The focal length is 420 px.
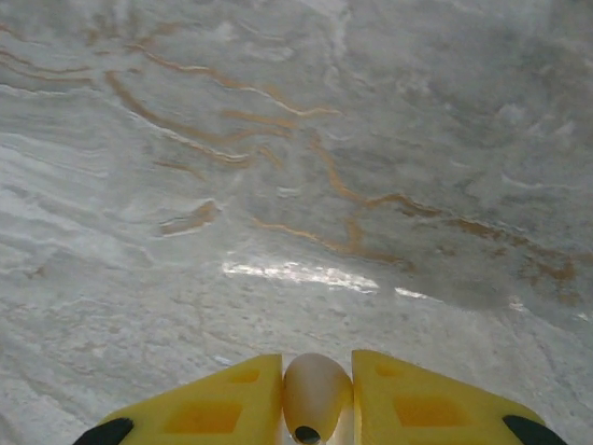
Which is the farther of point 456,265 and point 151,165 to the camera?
point 151,165

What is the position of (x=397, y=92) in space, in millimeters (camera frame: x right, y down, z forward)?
(24, -31, 98)

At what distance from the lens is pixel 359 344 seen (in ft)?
0.41

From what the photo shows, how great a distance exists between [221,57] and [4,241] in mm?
124

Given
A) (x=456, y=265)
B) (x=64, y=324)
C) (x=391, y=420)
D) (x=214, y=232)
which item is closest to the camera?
(x=391, y=420)

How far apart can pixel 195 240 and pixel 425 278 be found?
71 millimetres

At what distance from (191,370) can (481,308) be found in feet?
0.34

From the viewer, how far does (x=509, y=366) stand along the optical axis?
0.360 ft

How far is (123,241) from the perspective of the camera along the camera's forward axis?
147 mm

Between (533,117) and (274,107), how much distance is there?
0.06 metres

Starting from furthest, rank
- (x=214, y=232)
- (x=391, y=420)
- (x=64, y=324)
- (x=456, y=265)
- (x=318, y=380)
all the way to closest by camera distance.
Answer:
1. (x=64, y=324)
2. (x=214, y=232)
3. (x=456, y=265)
4. (x=318, y=380)
5. (x=391, y=420)

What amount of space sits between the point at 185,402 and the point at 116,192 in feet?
0.29

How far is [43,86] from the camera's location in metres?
0.14

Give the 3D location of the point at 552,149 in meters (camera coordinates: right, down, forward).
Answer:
(0.057, -0.016, 0.090)

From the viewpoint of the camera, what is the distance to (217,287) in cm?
13.8

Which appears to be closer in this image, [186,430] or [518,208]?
[186,430]

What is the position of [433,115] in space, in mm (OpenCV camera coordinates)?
(32, -25, 97)

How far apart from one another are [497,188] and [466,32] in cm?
3.6

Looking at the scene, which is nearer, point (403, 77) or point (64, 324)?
point (403, 77)

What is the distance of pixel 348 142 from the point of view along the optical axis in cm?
10.7

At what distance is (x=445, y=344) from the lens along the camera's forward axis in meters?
0.12

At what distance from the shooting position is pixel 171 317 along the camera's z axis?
0.492 feet

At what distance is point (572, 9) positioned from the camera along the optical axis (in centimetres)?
8.1
